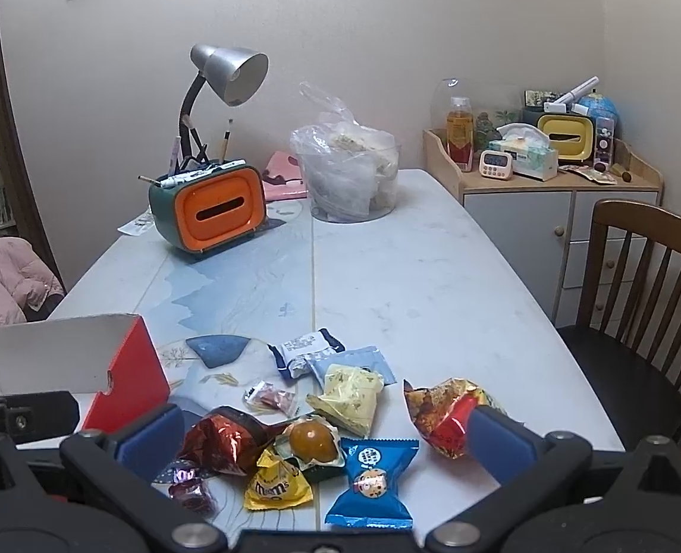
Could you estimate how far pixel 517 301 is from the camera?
1.931 ft

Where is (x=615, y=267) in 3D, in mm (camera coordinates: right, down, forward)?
(717, -33, 999)

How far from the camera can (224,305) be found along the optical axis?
0.648m

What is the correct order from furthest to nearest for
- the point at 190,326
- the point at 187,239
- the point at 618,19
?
the point at 618,19 > the point at 187,239 > the point at 190,326

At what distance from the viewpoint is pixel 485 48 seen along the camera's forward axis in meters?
1.090

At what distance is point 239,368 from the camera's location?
0.517 m

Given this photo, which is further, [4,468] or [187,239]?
[187,239]

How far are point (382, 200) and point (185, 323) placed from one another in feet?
1.543

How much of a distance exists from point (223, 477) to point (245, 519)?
56 millimetres

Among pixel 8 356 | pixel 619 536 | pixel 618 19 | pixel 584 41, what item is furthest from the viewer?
pixel 584 41

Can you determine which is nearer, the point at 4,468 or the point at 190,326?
the point at 4,468

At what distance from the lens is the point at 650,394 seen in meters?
0.776

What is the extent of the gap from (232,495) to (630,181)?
3.765ft

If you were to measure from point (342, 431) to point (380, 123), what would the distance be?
0.969m

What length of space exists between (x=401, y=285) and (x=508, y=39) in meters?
0.904

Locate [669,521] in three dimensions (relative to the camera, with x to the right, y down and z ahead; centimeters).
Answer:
(5.3, 3.8, 4.8)

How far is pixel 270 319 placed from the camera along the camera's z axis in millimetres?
607

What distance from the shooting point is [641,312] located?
93.3 cm

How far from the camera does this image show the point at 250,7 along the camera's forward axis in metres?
1.021

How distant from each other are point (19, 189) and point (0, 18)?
5.672 ft

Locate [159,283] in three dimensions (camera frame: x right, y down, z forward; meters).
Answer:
(-0.316, 0.009, 0.730)

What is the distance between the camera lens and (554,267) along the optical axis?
103.7 cm
